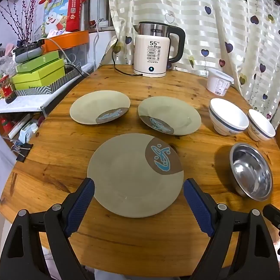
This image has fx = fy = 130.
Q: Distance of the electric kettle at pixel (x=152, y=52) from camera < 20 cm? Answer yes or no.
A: no
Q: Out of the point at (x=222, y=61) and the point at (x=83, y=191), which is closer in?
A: point at (x=83, y=191)
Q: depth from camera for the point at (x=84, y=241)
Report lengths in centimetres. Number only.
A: 12.8
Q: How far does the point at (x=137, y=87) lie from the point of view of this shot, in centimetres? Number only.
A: 41.6
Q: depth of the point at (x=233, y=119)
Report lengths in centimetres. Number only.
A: 28.5
